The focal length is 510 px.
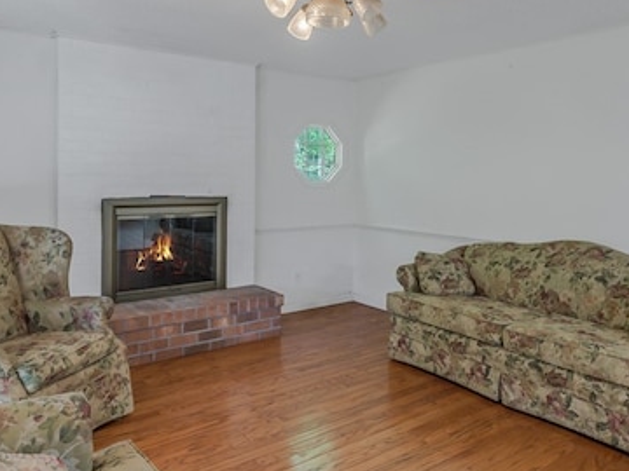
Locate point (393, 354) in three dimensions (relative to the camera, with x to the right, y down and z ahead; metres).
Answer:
(0.62, 0.90, 3.95)

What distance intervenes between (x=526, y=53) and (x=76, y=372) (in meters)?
3.79

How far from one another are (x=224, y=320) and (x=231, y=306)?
0.40 feet

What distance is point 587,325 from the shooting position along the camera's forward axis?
311 centimetres

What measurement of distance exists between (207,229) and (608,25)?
366cm

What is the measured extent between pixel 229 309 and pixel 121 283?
0.93 meters

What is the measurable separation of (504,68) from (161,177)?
307 centimetres

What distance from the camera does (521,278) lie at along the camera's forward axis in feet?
12.0

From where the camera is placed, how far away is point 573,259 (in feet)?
11.4

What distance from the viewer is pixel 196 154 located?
465cm

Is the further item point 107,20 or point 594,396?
point 107,20

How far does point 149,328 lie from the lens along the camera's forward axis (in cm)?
400

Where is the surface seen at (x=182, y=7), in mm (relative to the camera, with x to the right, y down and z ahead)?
(-828, -1448, 3176)

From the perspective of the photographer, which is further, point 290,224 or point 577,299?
point 290,224

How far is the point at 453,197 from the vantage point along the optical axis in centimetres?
460

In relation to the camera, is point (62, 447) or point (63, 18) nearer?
point (62, 447)

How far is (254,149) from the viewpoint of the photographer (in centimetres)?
492

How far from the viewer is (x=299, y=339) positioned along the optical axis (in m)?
4.50

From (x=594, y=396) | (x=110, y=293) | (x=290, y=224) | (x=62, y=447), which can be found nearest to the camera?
(x=62, y=447)

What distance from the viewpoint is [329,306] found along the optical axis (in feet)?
18.4

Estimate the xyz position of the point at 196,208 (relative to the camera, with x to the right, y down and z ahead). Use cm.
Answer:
(-104, -26, 467)

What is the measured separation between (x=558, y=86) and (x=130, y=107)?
11.4 ft

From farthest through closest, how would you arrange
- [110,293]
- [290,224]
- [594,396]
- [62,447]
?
[290,224] > [110,293] > [594,396] > [62,447]
